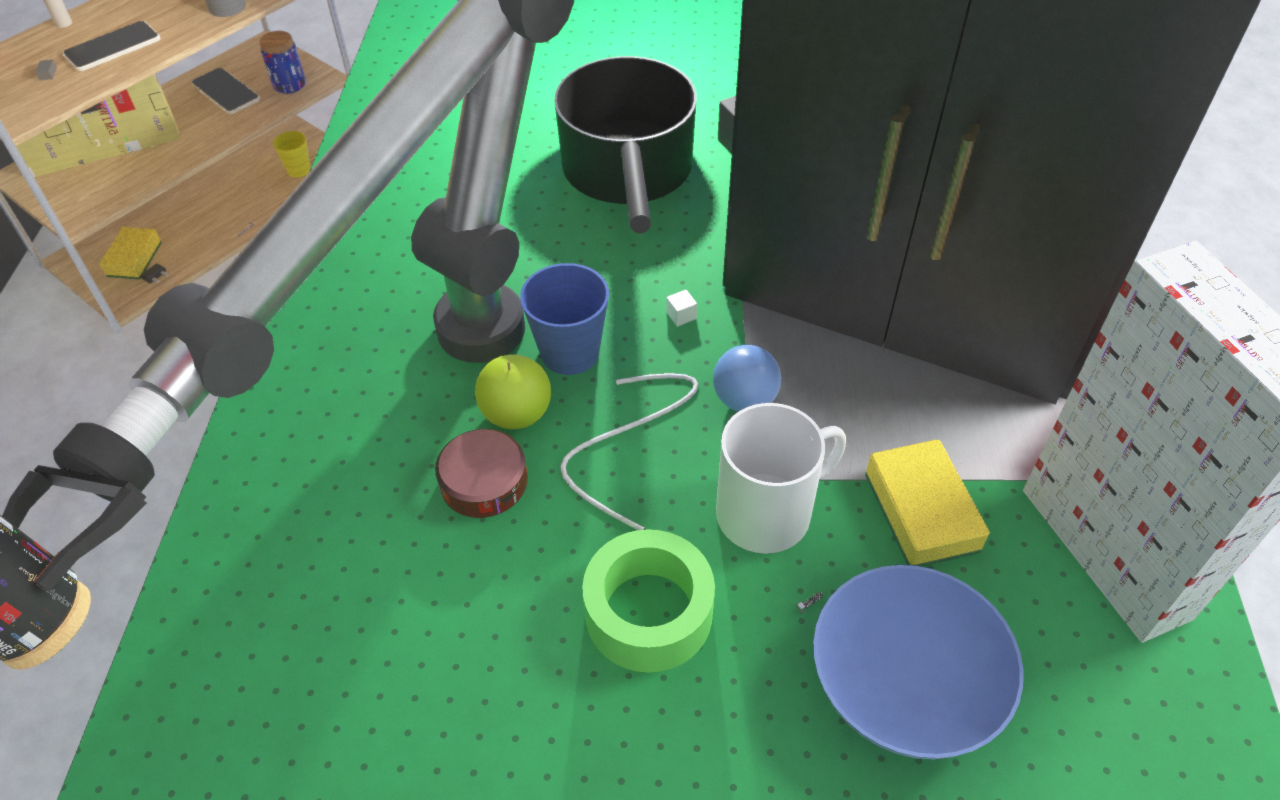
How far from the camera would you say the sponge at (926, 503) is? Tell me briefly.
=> Roughly 0.951 m.
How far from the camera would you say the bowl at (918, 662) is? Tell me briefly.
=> Roughly 0.889 m.
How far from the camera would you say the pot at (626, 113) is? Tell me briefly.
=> Roughly 1.362 m.
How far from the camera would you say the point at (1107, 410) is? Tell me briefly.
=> Roughly 0.847 m.
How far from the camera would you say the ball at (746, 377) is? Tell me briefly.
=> Roughly 1.014 m.
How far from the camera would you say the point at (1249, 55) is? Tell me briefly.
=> Roughly 2.576 m.
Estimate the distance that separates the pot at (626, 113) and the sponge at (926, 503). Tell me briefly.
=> It's about 0.681 m.
